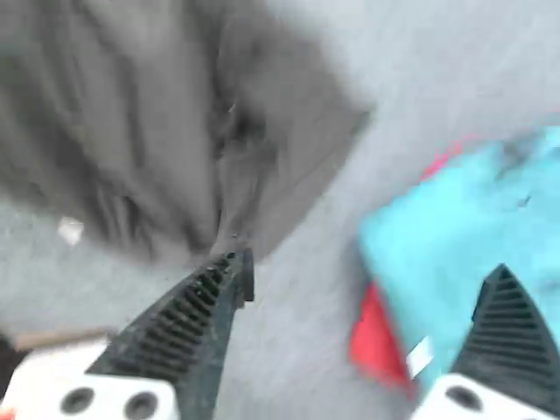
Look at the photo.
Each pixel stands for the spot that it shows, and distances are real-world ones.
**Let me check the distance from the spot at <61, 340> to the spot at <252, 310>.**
12.4 centimeters

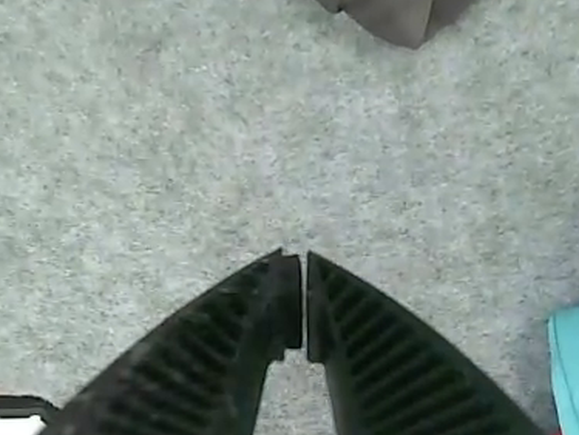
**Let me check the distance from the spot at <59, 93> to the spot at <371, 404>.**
14.1 centimeters

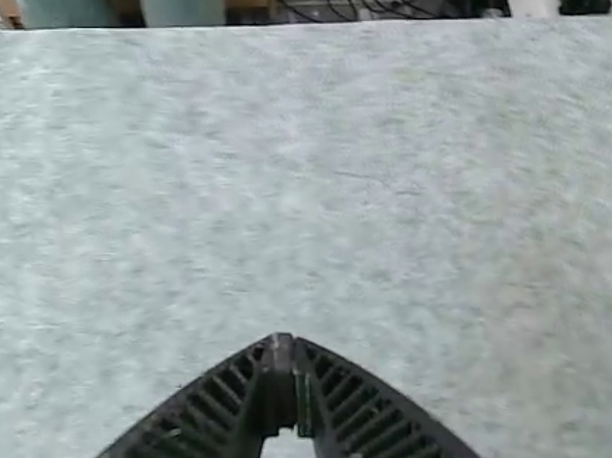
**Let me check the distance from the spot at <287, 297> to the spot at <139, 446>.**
23.0 centimeters

